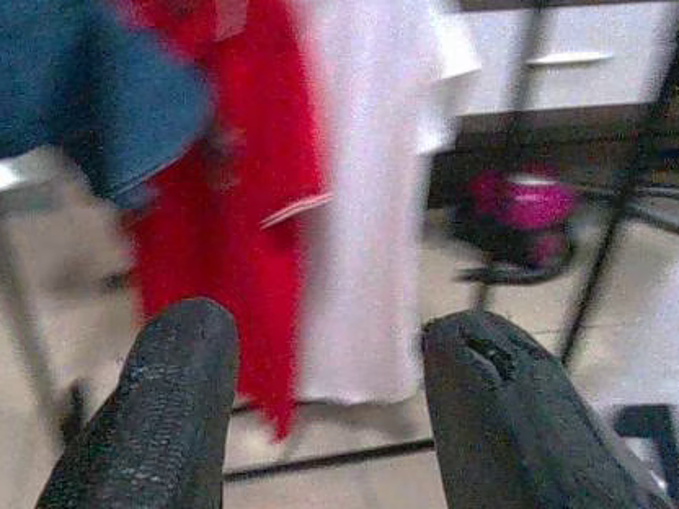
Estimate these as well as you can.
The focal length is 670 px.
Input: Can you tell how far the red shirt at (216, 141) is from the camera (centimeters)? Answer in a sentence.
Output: In camera coordinates, the red shirt at (216, 141) has a depth of 73 centimeters.
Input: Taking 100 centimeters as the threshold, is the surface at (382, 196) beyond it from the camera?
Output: No
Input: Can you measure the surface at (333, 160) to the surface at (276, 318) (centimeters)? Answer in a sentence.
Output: Measured point to point, the surface at (333, 160) and the surface at (276, 318) are 21 centimeters apart.
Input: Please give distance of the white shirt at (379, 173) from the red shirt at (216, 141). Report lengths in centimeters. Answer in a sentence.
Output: The 3D distance between the white shirt at (379, 173) and the red shirt at (216, 141) comes to 20 centimeters.
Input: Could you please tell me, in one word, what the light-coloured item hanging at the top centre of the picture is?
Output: Shirt
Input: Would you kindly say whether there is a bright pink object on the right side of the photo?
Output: Yes, there is.
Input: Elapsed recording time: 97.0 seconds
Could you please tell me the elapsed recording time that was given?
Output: The elapsed recording time given was 97.0 seconds.
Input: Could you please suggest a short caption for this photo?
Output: Gripper facing hanging clothes
